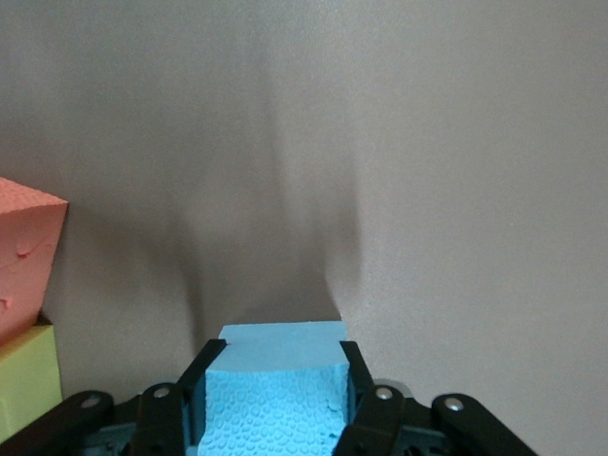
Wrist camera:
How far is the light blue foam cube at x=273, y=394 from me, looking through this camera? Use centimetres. around 12.9 cm
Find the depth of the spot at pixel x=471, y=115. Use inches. around 6.9 in
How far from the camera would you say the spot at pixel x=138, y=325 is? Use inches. around 7.1 in
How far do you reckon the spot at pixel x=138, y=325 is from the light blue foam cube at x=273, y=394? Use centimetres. around 8.7 cm
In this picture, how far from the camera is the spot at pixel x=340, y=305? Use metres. around 0.187 m
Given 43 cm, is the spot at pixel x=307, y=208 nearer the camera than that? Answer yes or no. yes
